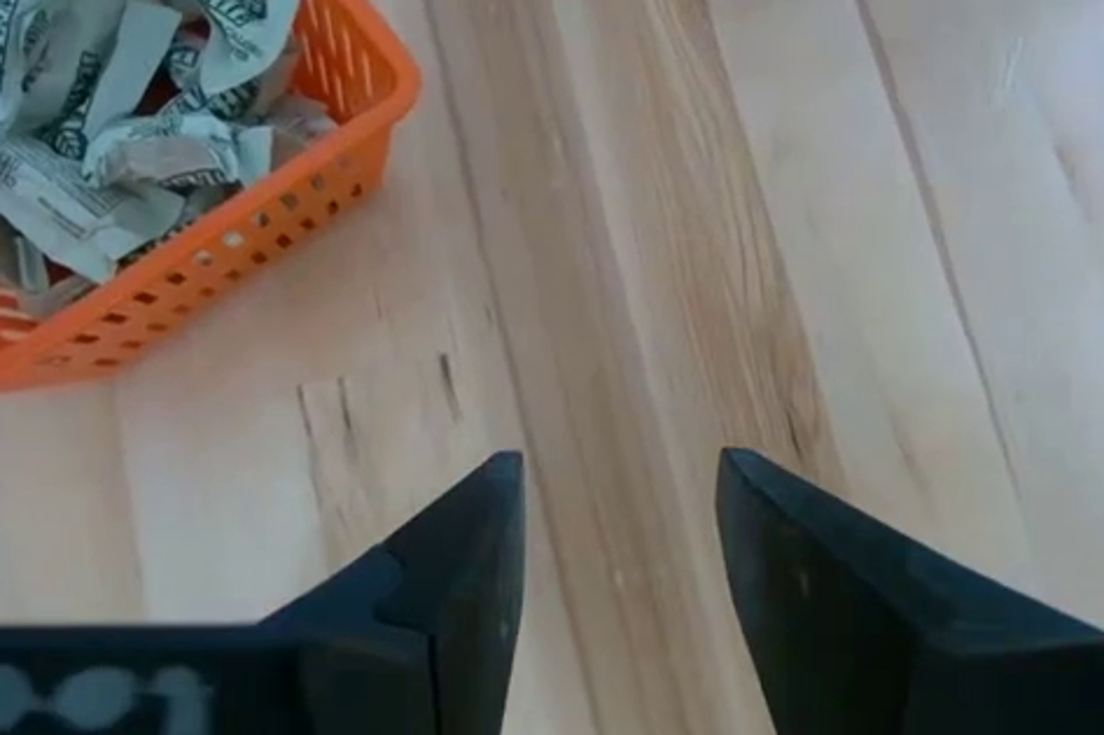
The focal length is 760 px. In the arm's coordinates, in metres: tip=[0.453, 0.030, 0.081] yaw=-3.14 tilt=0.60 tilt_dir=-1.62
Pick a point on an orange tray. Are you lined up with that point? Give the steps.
Orange tray: at (288, 190)
Where the gripper would land if it went straight down: (591, 512)
Gap right in the picture ≈ -0.062 m
Gap up in the picture ≈ 0.056 m
Picture right, in the arm's axes = (cos(yaw), sin(yaw)) = (cos(-3.14), sin(-3.14)) = (-1.000, -0.002)
Picture up, in the arm's axes = (-sin(yaw), cos(yaw)) = (0.002, -1.000)
Move = gap right × picture right + gap up × picture up = -0.062 × (-1.000, -0.002) + 0.056 × (0.002, -1.000) = (0.062, -0.056) m
New position = tip + move = (0.453, 0.030) + (0.062, -0.056) = (0.515, -0.026) m
Length of the move = √(0.062² + (-0.056)²) = 0.084 m
Lined up (within 0.02 m)? 0.084 ≥ 0.02, so no
